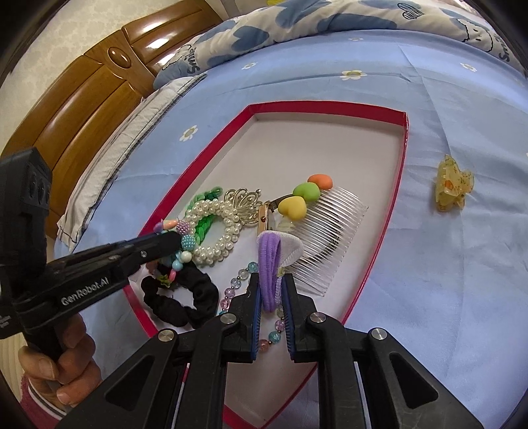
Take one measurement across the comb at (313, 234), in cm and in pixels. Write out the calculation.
Real span ≈ 4.2 cm
Opposite edges: (293, 224), (346, 251)
Span in pixels = √((346 − 293)² + (251 − 224)²) = 59 px
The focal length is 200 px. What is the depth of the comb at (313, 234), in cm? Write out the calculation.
Depth = focal length × real span ÷ span in pixels = 200 × 4.2 ÷ 59 = 14.2 cm
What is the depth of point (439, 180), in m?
0.12
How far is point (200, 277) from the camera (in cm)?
15.4
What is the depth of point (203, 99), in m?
0.43
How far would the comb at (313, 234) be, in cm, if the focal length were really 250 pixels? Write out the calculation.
Depth = focal length × real span ÷ span in pixels = 250 × 4.2 ÷ 59 = 17.8 cm
